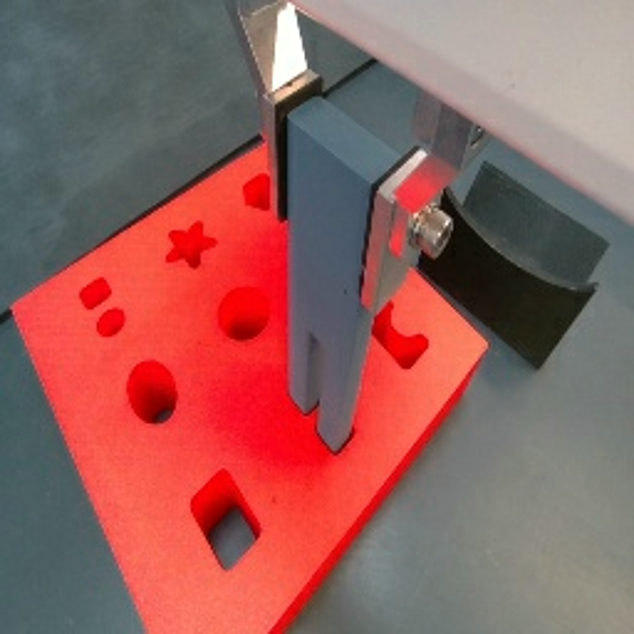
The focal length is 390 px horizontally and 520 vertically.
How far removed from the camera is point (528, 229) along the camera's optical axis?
13.98 inches

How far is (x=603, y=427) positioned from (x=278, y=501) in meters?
0.249

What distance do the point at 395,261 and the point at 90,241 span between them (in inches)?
12.44

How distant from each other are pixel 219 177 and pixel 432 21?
0.277m

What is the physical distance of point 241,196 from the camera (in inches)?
12.34

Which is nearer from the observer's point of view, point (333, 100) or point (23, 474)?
point (23, 474)

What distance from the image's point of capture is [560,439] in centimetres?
28.0

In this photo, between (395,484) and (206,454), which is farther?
(395,484)

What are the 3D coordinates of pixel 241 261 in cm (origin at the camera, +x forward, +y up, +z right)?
(28.2, 3.2, -4.9)

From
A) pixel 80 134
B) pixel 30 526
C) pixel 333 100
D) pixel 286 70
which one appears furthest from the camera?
pixel 333 100

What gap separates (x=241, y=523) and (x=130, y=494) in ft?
0.235

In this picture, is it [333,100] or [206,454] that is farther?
[333,100]

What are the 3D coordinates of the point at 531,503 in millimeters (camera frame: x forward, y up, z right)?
(258, -93, 149)

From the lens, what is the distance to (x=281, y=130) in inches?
5.14

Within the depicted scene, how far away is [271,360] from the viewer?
0.245 metres

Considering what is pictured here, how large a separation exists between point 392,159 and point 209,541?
0.205 m

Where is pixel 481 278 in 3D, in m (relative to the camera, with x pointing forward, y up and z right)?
(0.309, 0.025, 0.138)

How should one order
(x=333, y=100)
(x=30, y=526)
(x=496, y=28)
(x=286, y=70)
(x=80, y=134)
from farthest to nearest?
(x=333, y=100) → (x=80, y=134) → (x=30, y=526) → (x=286, y=70) → (x=496, y=28)

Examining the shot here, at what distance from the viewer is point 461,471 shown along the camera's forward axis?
26.7cm

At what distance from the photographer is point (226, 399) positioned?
0.232m

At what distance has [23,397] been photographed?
0.284 meters

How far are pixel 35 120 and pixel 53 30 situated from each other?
0.060m

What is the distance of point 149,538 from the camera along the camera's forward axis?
19.5cm
